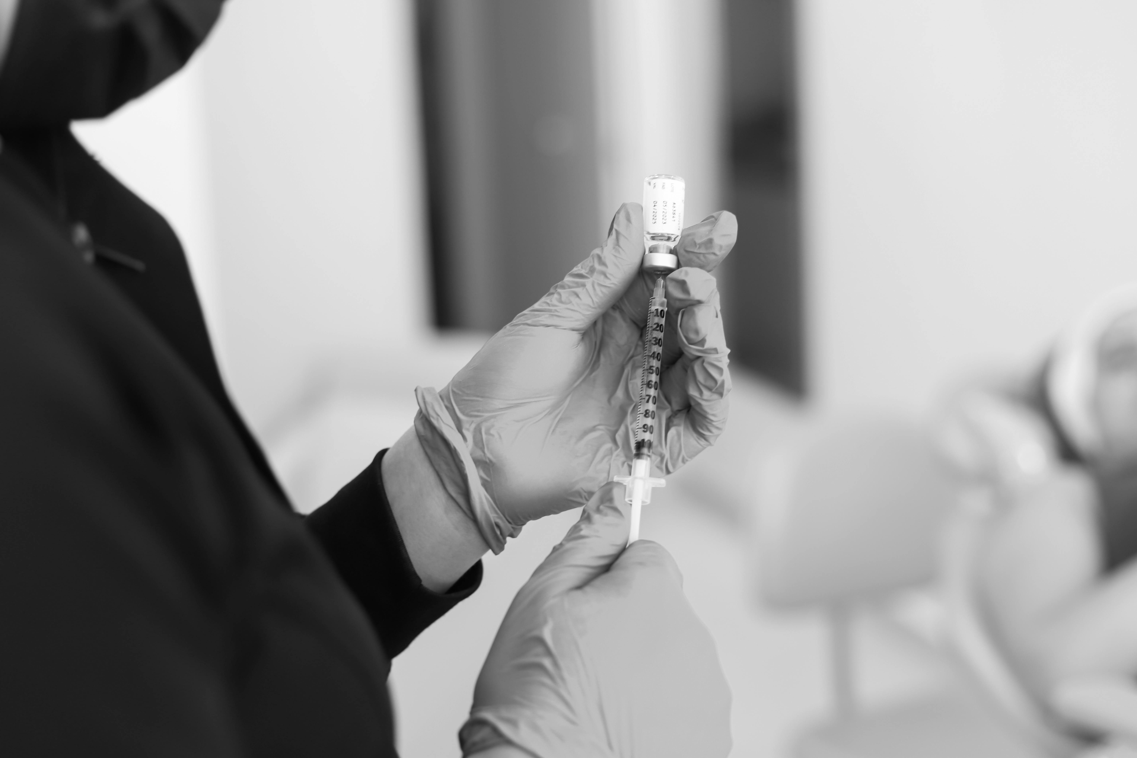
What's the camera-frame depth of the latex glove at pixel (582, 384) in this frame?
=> That's 654 millimeters.
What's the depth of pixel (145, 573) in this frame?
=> That's 498 millimeters.
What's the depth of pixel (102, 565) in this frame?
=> That's 496 millimeters.
